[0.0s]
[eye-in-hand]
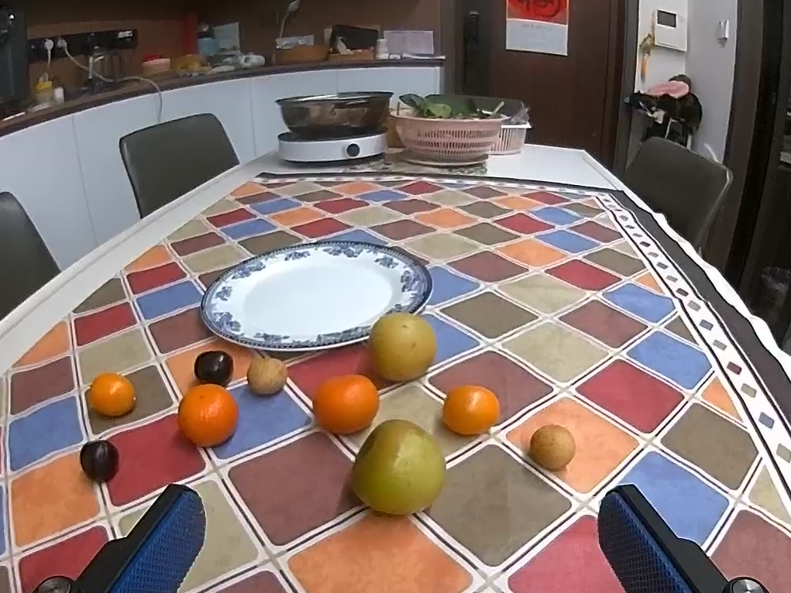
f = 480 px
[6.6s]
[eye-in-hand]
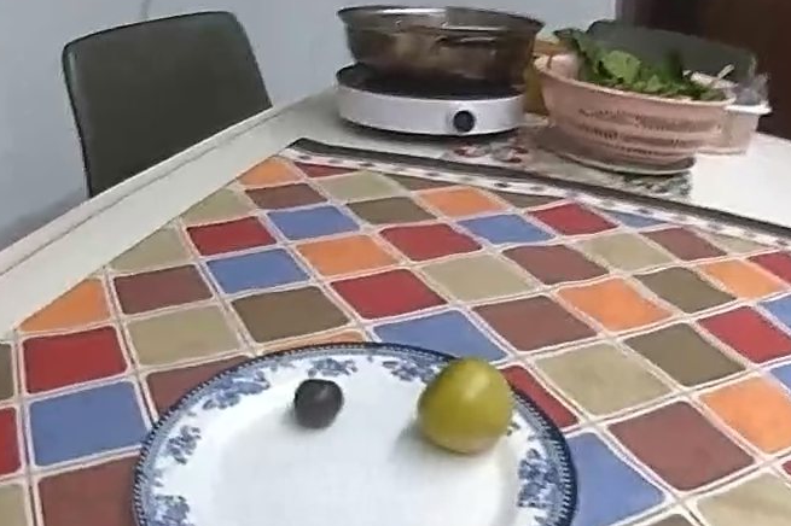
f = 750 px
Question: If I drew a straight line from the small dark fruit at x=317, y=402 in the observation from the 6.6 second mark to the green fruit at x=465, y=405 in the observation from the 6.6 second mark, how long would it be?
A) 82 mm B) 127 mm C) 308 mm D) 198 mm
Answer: A

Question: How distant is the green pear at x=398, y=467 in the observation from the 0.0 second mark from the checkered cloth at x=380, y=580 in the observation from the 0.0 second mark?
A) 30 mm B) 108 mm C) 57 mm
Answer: C

